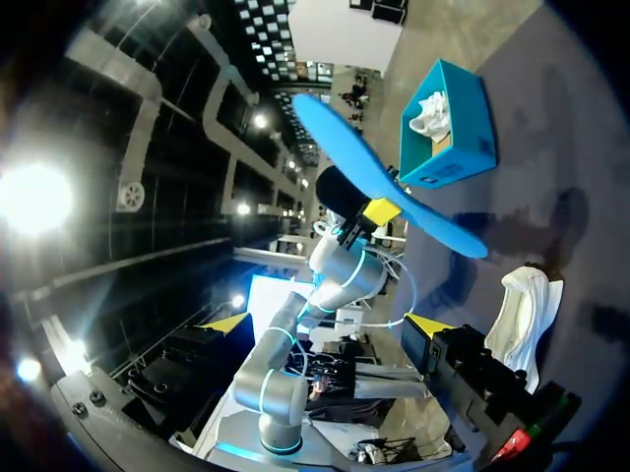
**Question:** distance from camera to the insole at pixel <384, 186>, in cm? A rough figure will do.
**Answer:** 17 centimeters

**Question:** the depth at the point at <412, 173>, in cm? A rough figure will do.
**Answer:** 58 centimeters

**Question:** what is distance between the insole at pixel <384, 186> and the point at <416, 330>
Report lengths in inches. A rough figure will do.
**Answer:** 5 inches

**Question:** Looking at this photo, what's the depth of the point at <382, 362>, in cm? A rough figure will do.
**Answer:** 286 centimeters

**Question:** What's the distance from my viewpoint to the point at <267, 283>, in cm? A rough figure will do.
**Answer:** 196 centimeters

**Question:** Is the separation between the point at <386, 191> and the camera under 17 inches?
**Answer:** Yes

